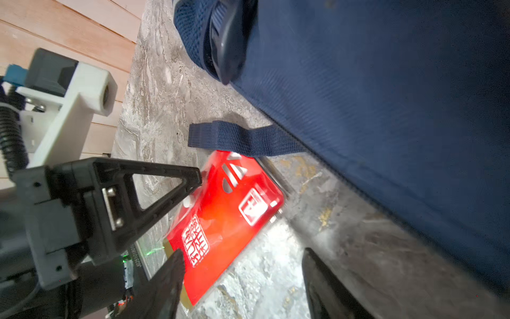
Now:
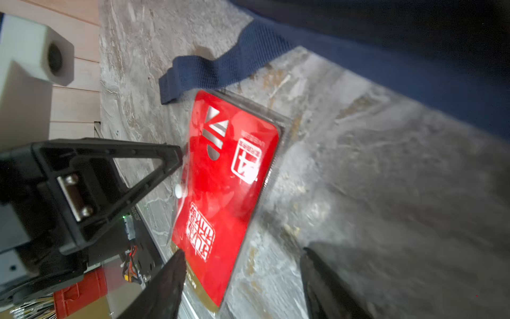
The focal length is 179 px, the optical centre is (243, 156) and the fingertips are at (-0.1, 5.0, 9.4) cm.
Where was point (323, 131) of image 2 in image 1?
[352, 227]
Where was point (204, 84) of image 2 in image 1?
[239, 150]
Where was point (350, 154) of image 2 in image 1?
[377, 252]
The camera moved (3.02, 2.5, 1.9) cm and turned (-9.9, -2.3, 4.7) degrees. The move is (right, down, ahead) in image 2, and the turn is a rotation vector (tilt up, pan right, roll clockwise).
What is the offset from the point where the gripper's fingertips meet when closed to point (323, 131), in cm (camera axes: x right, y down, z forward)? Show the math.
Match in image 1: (352, 227)
Lens distortion: small, but non-square pixels can throw off triangulation
Depth ≈ 8.3 cm
Right of the camera = (x − centre x) × depth / focal length = (323 − 243) × 8.3 / 179 = 3.7 cm
Down from the camera = (y − centre y) × depth / focal length = (131 − 156) × 8.3 / 179 = -1.2 cm
From the fingertips = (right, down, depth) − fingertips = (3.7, -1.2, 8.3) − (-0.1, 5.0, 9.4) = (3.8, -6.2, -1.1) cm
Would the fingertips close on that exact spot? no
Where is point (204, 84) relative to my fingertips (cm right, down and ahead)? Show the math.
Match in image 1: (239, 150)
Lens distortion: small, but non-square pixels can throw off triangulation
Depth ≈ 12.4 cm
Right of the camera ≈ -2.7 cm
Down from the camera ≈ -4.6 cm
From the fingertips = (right, down, depth) − fingertips = (-2.7, -4.6, 12.4) − (-0.1, 5.0, 9.4) = (-2.6, -9.6, 3.0) cm
Would the fingertips close on that exact spot? no
